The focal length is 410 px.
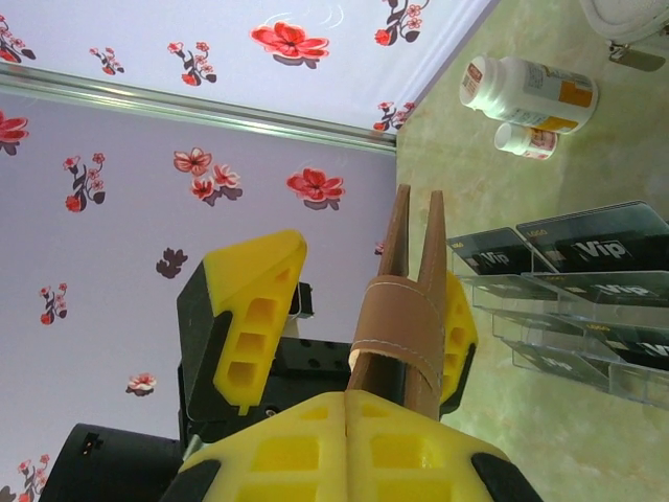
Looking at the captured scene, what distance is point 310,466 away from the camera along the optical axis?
2.86 inches

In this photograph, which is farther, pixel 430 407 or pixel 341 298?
pixel 341 298

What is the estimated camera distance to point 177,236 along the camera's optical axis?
2.423ft

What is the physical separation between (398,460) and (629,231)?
0.18 meters

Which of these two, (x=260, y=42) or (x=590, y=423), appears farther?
(x=260, y=42)

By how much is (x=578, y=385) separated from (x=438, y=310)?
280mm

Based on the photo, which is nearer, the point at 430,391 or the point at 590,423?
the point at 430,391

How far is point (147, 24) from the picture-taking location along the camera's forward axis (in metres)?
0.61

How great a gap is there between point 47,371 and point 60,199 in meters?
0.29

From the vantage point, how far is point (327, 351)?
19.8 cm

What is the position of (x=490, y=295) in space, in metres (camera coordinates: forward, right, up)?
(0.455, 0.172, -0.049)

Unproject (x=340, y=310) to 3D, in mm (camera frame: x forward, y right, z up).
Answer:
(782, 5, -112)

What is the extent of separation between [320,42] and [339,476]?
666 millimetres

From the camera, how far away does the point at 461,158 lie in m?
0.55

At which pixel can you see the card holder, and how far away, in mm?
(570, 289), 258 mm

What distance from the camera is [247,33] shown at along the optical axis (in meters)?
0.61

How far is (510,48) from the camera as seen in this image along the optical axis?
468 millimetres

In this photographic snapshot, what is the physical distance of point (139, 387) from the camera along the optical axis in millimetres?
666
